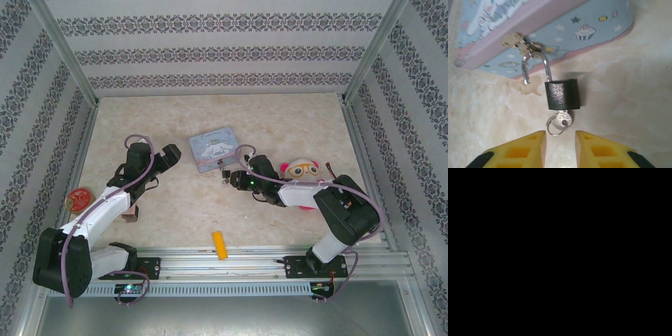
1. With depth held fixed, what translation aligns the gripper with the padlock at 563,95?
right 0.003 m; up 0.009 m
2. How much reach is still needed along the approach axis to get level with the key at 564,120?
0.042 m
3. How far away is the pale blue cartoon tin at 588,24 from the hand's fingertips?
0.085 m
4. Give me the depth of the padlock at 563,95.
0.127 m
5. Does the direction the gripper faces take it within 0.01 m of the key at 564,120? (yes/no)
no
